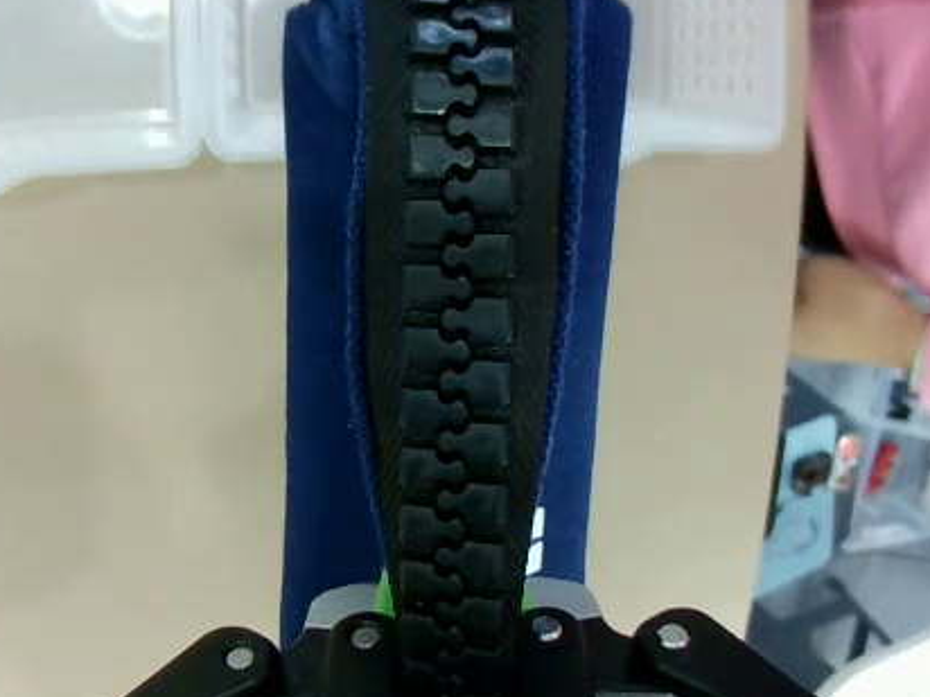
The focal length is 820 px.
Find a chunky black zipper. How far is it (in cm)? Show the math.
Pixel: (466, 53)
Edge pixels: (367, 358), (550, 360)
Apparent span = √((550 − 367)² + (360 − 358)²) = 183 px
Physical span ≈ 2.1 cm
Depth = focal length × physical span / apparent span = 820 × 2.1 / 183 = 9.4 cm
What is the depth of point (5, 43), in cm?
28.6
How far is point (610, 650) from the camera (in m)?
0.11
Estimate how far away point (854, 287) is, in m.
0.47
